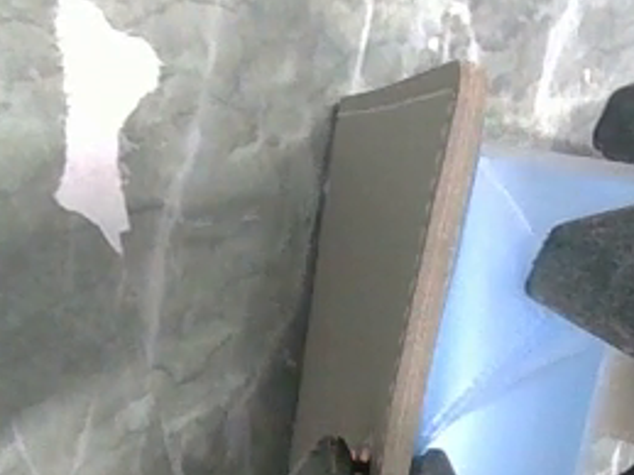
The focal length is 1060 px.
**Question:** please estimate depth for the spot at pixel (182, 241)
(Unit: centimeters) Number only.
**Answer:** 18.2

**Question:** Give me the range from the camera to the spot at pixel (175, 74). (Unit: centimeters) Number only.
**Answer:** 17.5

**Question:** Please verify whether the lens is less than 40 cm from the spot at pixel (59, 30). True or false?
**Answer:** True.

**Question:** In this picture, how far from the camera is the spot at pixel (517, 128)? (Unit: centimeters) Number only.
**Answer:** 22.1

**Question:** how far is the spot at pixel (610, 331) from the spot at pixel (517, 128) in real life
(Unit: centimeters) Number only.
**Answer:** 7.8

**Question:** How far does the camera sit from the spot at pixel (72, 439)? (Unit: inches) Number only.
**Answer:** 7.0

